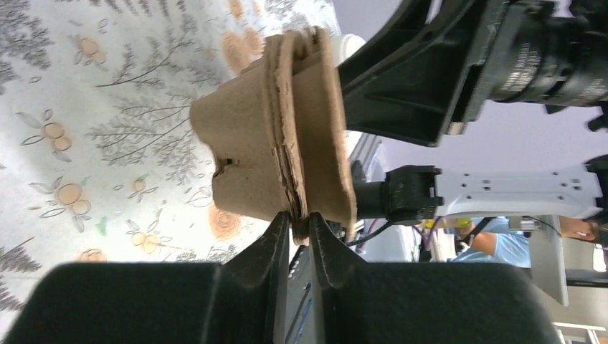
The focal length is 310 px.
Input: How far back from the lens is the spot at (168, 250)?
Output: 9.0 in
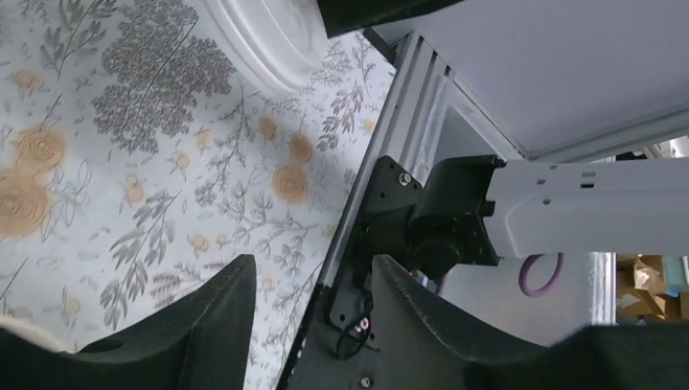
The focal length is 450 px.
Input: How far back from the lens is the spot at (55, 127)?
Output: 12.0 in
